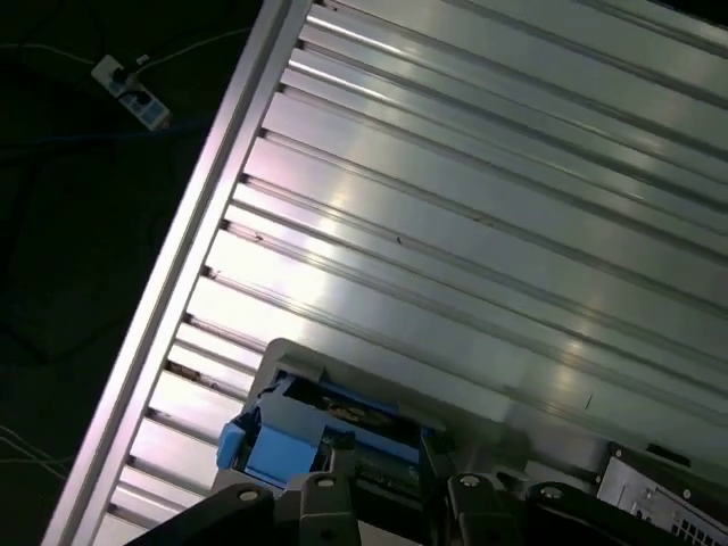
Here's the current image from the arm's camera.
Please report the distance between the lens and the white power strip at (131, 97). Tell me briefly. Depth: 117.6 centimeters.
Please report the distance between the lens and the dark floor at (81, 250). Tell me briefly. Depth: 117.4 centimeters.
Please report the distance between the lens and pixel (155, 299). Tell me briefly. Depth: 35.6 centimeters.
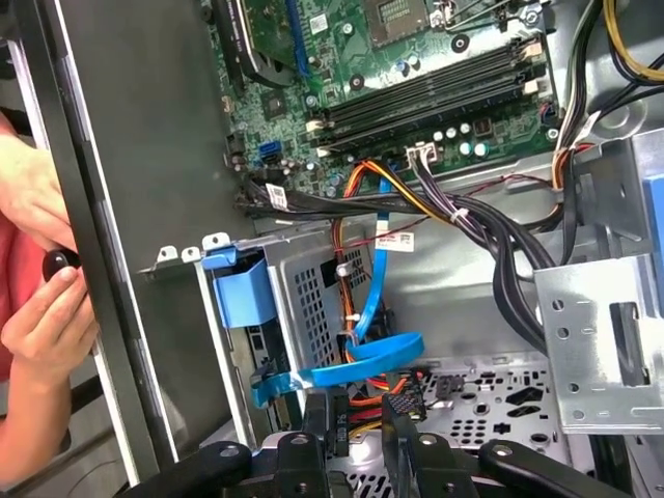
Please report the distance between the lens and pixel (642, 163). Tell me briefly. Depth: 12.6 centimeters.
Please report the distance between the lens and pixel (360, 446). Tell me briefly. Depth: 23.4 centimeters.
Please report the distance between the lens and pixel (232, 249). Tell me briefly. Depth: 20.2 centimeters.
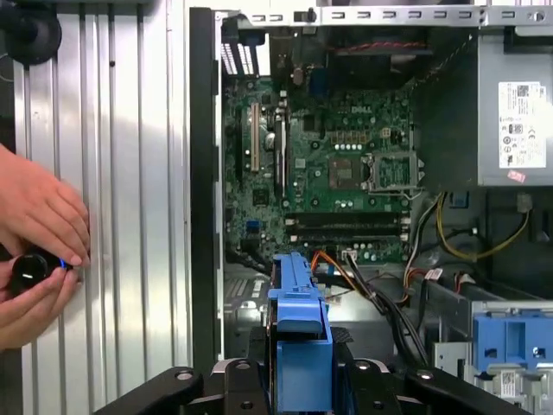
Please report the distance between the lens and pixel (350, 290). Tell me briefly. Depth: 41.2 centimeters.
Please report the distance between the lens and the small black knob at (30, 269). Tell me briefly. Depth: 42.2 centimeters.
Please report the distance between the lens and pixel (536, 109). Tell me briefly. Depth: 30.7 centimeters.
